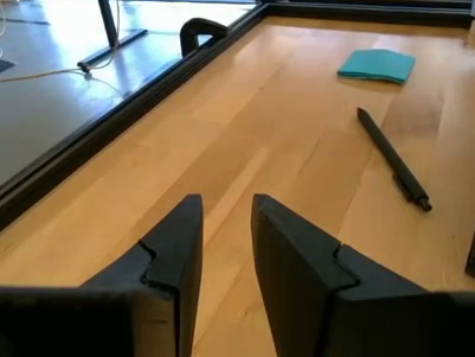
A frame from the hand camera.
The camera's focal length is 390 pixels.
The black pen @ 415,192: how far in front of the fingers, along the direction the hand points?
Approx. 163 millimetres.
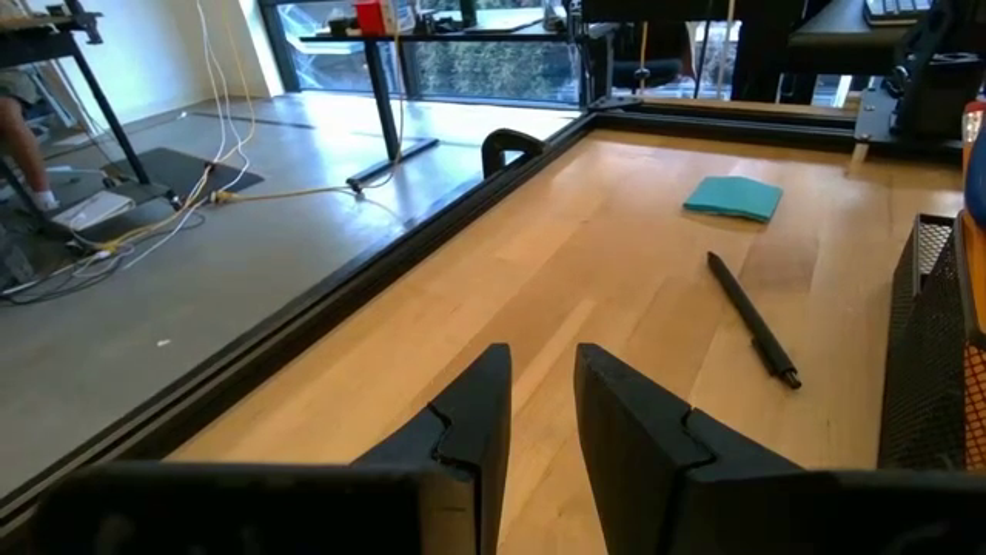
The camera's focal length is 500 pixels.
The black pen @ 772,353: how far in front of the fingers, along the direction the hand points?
Approx. 170 millimetres.
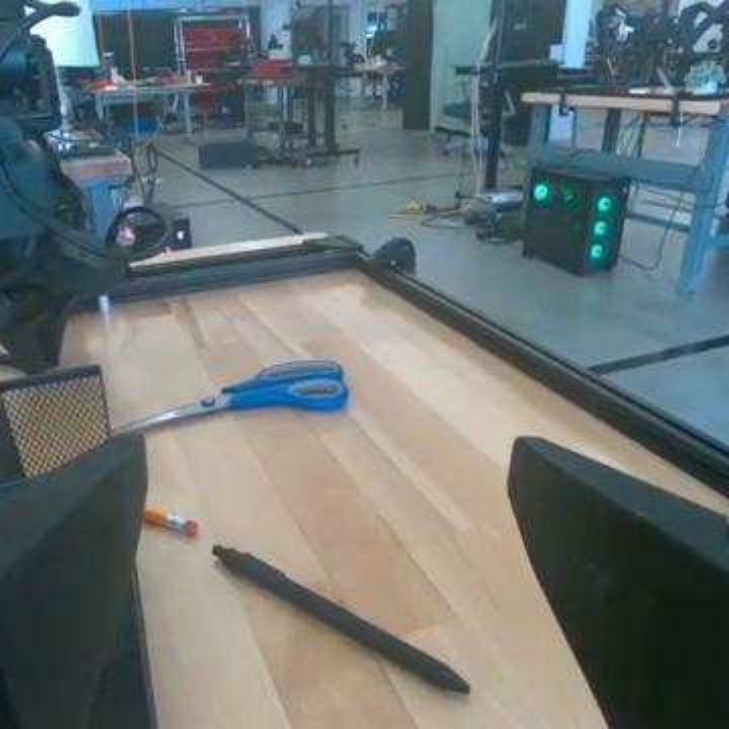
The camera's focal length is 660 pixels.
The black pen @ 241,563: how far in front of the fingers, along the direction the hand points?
Approx. 193 millimetres.
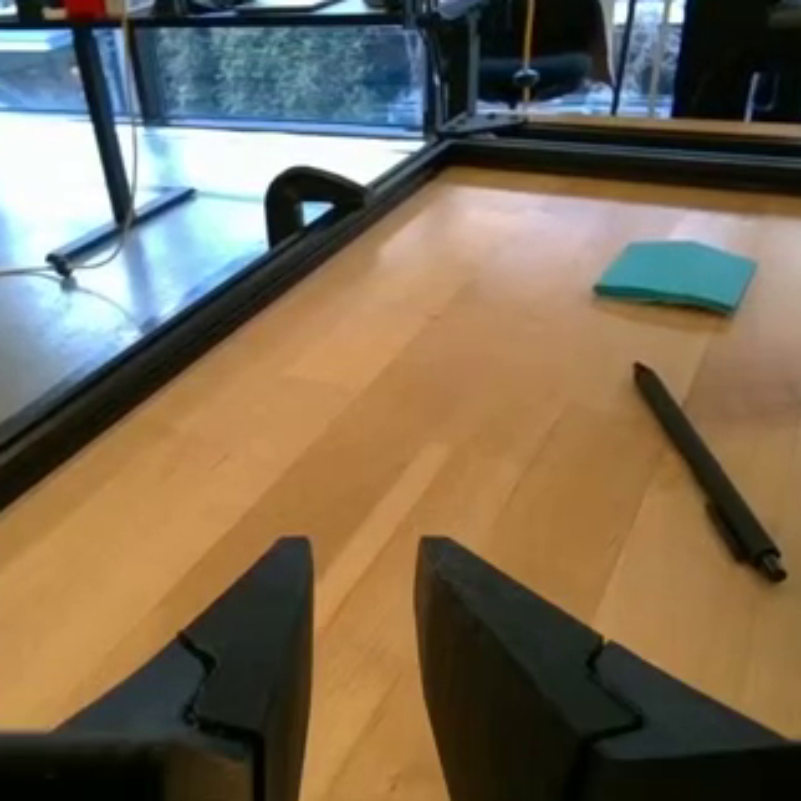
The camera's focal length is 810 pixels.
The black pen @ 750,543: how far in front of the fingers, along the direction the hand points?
Approx. 162 millimetres.
